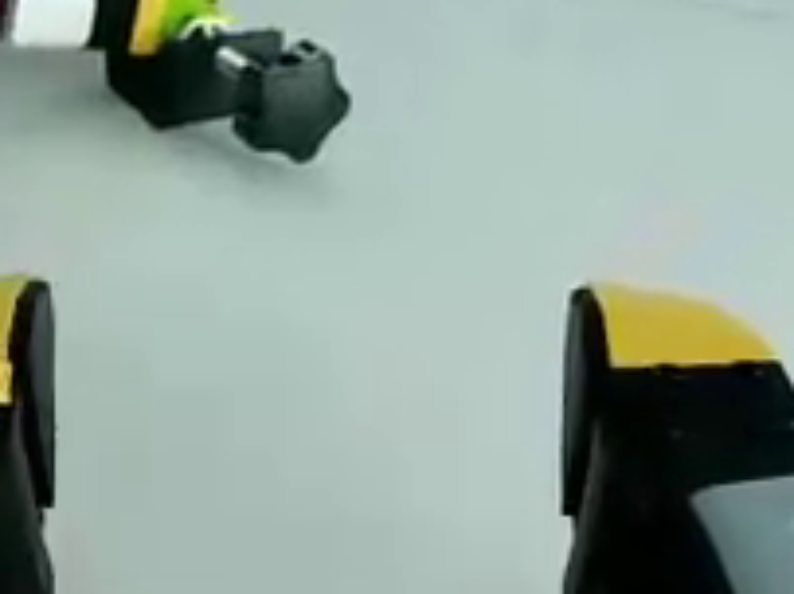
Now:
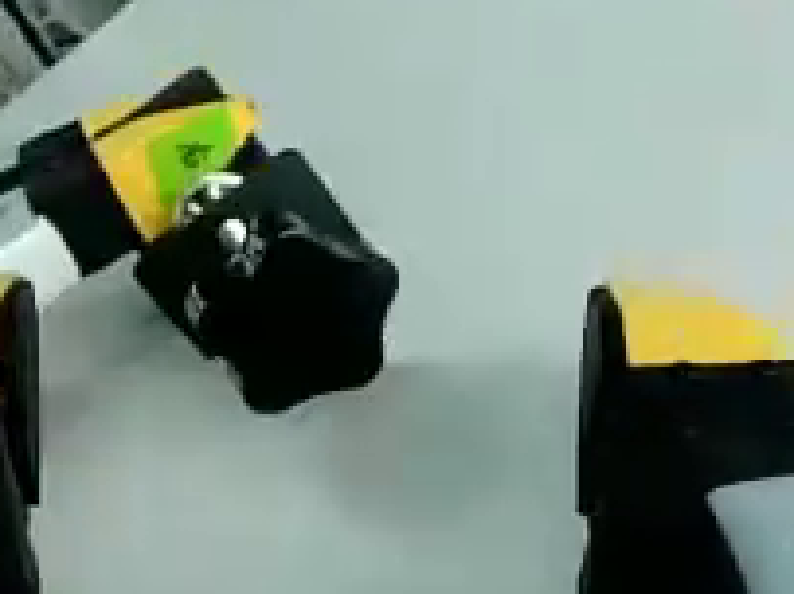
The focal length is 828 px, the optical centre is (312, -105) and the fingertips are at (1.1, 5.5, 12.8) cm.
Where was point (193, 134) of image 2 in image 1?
out of view
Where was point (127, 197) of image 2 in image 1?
[141, 16]
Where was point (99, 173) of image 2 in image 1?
out of view
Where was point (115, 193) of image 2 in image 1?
[137, 8]
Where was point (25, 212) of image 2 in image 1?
out of view
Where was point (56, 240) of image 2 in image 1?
[89, 11]
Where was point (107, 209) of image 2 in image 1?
[128, 14]
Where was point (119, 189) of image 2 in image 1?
[141, 8]
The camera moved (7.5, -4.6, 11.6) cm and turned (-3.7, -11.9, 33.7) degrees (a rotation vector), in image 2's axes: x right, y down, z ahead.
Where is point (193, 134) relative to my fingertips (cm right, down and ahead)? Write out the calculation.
Match in image 1: out of view, so can't triangulate
Estimated depth ≈ 21.6 cm
Right of the camera ≈ -3.2 cm
Down from the camera ≈ 6.5 cm
From the fingertips = (right, down, depth) - fingertips = (-3.2, 6.5, 21.6) - (1.1, 5.5, 12.8) = (-4.3, 1.0, 8.8) cm
Would the fingertips close on that exact spot? no
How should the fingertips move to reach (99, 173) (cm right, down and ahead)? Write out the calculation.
Match in image 1: out of view, so can't triangulate
Estimated depth ≈ 20.0 cm
Right of the camera ≈ -5.5 cm
Down from the camera ≈ 7.2 cm
From the fingertips = (right, down, depth) - fingertips = (-5.5, 7.2, 20.0) - (1.1, 5.5, 12.8) = (-6.6, 1.7, 7.2) cm
Would the fingertips close on that exact spot? no
